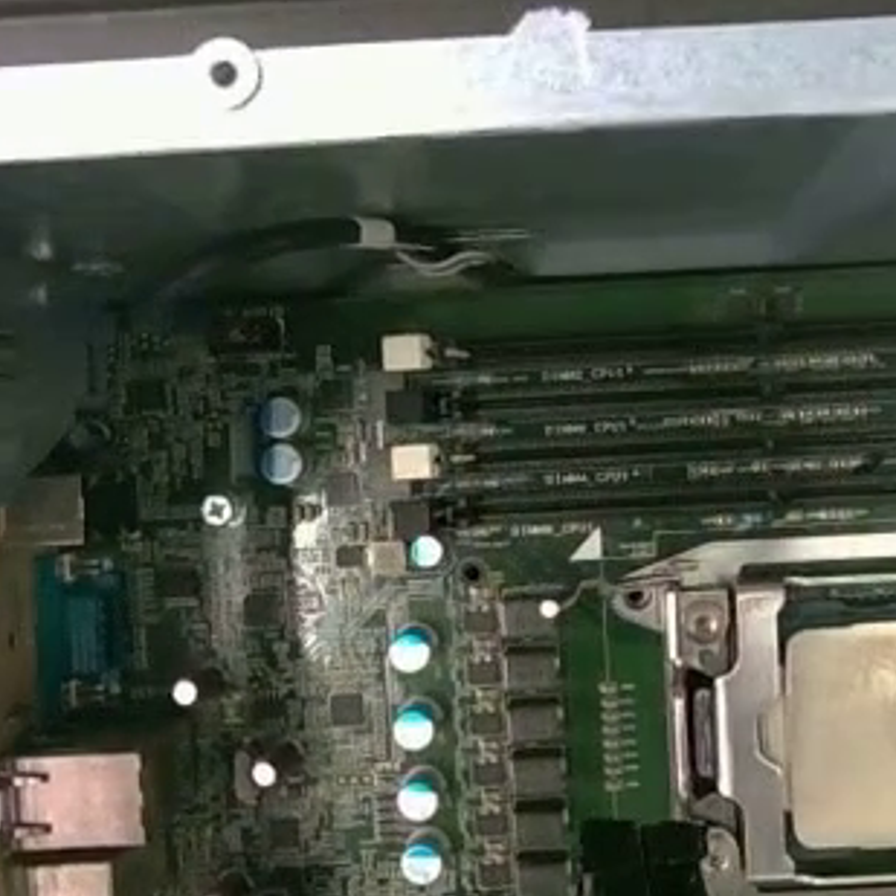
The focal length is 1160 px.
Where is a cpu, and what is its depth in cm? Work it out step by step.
Pixel: (891, 726)
Edge pixels: (885, 622), (893, 848)
Span in the image = √((893 − 885)² + (848 − 622)²) = 226 px
True span ≈ 4.4 cm
Depth = focal length × true span ÷ span in the image = 1160 × 4.4 ÷ 226 = 22.6 cm
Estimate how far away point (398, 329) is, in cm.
22.8
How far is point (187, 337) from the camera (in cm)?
22.9
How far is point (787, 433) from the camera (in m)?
0.226
